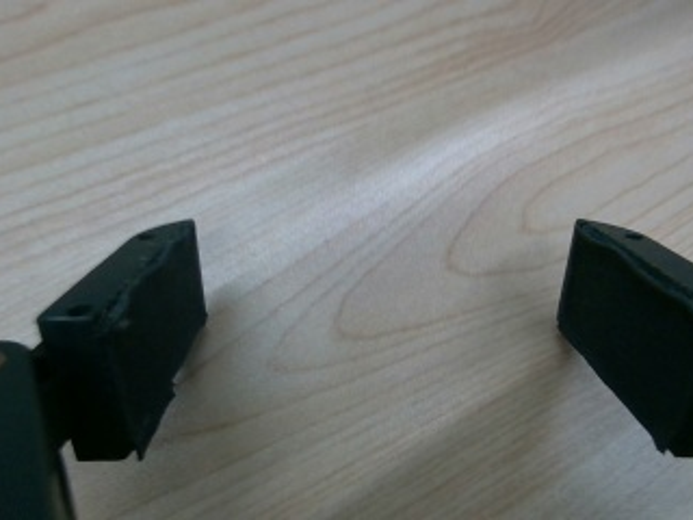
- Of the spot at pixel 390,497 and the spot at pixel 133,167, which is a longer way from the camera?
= spot at pixel 133,167
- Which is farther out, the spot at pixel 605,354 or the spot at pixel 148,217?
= spot at pixel 148,217
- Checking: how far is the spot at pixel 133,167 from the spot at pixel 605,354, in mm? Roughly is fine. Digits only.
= 118
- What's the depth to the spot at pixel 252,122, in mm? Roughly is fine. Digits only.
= 130
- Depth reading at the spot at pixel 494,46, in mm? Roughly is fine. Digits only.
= 143
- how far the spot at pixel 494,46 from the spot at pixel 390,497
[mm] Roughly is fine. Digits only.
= 128
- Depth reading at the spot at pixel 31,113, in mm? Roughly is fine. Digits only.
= 130
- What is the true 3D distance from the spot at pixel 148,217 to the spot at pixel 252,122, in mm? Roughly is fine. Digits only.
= 38
